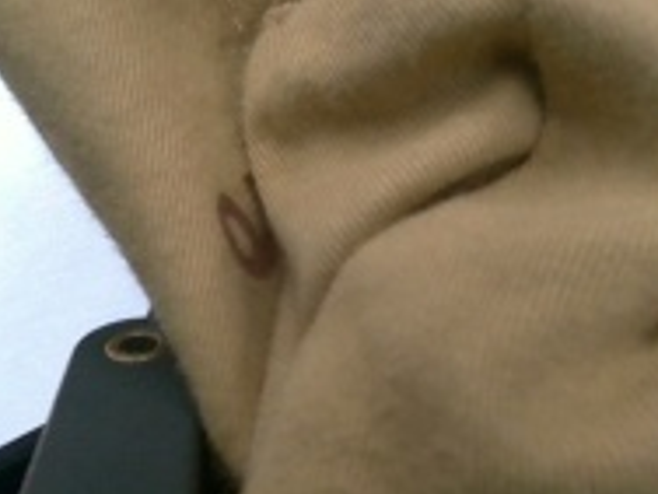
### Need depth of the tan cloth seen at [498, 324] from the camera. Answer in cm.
Approximately 5.6 centimeters.

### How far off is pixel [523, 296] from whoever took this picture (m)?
Approximately 0.056 meters.

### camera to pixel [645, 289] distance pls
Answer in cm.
Approximately 5.6 centimeters.

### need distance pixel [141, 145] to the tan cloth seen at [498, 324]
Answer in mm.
Approximately 40 millimeters.

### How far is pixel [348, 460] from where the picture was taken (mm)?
Approximately 56 millimeters.

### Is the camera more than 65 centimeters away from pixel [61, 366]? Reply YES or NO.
NO.

